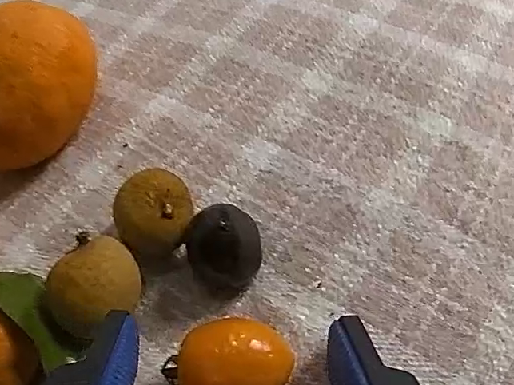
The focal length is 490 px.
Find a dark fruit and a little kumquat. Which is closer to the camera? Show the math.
Dark fruit: at (223, 248), depth ≈ 13.3 cm
Little kumquat: at (235, 364), depth ≈ 11.1 cm
Comparison: 11.1 < 13.3
Answer: little kumquat
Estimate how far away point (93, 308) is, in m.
0.131
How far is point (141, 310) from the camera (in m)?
0.146
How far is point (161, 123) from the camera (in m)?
0.185
